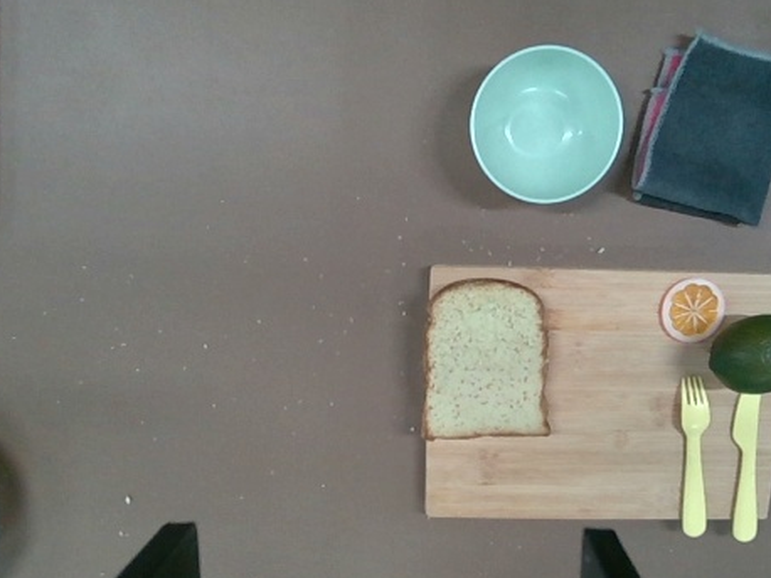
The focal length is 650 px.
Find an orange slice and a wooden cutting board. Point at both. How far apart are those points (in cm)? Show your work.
Orange slice: at (694, 304), depth ~ 57.1 cm
Wooden cutting board: at (608, 462), depth ~ 60.3 cm
Offset across the image ~ 16.1 cm
Depth offset = 60.3 - 57.1 = 3.2 cm
Straight-line distance = sqrt(offset across the image**2 + depth offset**2) = sqrt(16.1**2 + 3.2**2) = 16.4 cm
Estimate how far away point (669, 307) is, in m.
0.57
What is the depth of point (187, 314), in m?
0.59
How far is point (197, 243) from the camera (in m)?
0.57
